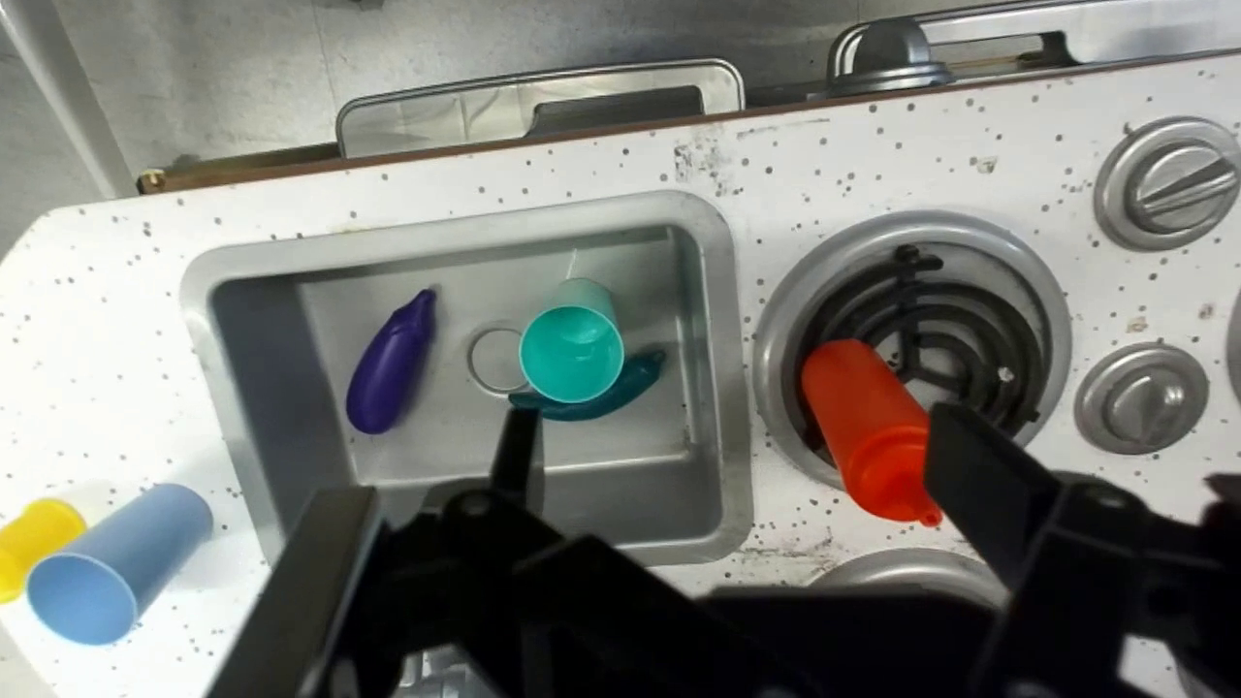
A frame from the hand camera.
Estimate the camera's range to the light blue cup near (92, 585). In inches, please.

12.6 inches

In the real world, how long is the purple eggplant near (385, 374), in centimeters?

8.8 centimeters

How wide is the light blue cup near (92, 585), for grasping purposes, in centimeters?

4.5 centimeters

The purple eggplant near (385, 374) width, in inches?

1.3 inches

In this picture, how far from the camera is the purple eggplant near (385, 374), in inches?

15.4 inches

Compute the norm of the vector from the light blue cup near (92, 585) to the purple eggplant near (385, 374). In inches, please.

6.3 inches

